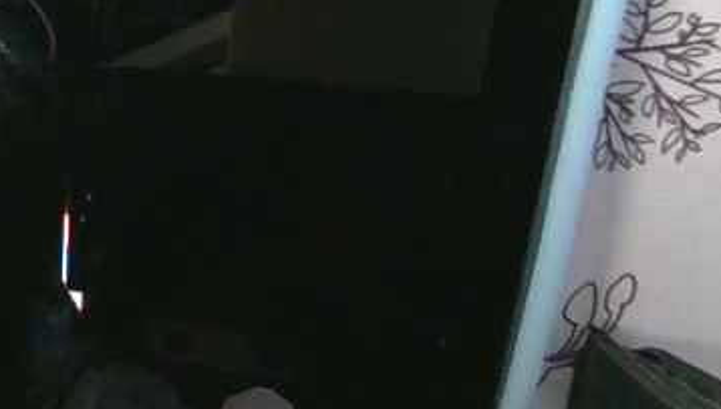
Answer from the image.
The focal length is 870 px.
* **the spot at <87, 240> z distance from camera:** 94 mm.
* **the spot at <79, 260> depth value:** 95 mm.
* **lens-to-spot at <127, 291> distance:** 96 mm.
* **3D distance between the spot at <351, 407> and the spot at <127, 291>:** 28 mm.
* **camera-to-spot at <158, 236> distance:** 94 mm.
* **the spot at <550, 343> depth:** 104 mm.
